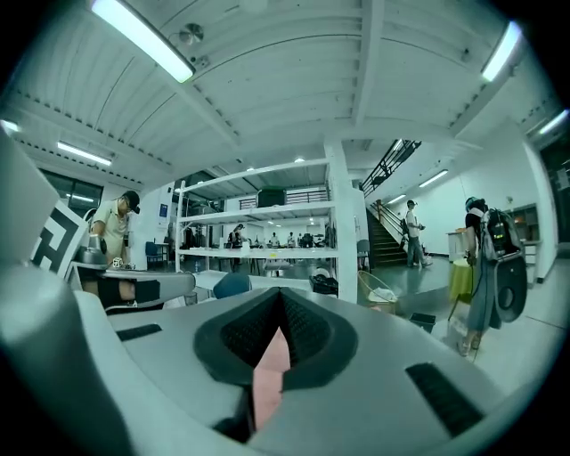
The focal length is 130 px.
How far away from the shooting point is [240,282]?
42.83 inches

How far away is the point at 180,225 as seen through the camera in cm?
159.7
